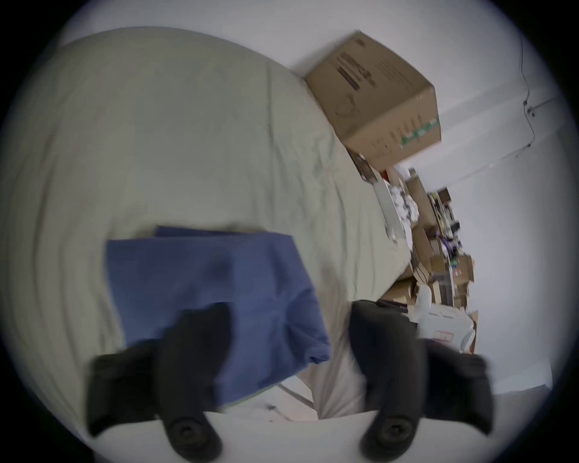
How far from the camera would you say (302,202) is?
33.4 cm

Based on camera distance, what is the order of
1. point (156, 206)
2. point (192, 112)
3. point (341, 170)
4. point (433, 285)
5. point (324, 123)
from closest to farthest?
1. point (156, 206)
2. point (192, 112)
3. point (341, 170)
4. point (324, 123)
5. point (433, 285)

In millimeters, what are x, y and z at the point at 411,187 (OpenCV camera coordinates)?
(1184, -442, 1368)

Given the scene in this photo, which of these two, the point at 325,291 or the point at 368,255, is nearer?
the point at 325,291

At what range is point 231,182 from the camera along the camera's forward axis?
241 mm

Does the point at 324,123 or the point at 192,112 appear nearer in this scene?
the point at 192,112

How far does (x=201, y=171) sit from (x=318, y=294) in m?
0.272

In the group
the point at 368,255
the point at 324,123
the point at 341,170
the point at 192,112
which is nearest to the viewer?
the point at 192,112

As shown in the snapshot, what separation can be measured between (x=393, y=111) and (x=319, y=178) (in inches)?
19.22

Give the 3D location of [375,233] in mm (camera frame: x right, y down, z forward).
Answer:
(299, 4, 554)

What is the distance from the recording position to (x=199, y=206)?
19.9 cm

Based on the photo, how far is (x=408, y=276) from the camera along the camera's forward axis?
3.482 ft

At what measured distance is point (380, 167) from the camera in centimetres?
92.8

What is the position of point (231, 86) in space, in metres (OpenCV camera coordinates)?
(-0.148, -0.371, 0.314)

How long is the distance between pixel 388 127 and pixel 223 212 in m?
0.766

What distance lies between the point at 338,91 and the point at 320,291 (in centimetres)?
89.3

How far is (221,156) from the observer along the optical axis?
0.241 meters

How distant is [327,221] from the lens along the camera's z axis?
37.1 cm

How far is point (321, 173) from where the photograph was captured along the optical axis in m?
0.425

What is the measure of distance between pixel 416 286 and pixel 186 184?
1.429 m

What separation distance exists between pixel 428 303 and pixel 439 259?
1.535 meters

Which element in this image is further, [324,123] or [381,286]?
[324,123]

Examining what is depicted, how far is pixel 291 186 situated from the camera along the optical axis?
328 millimetres
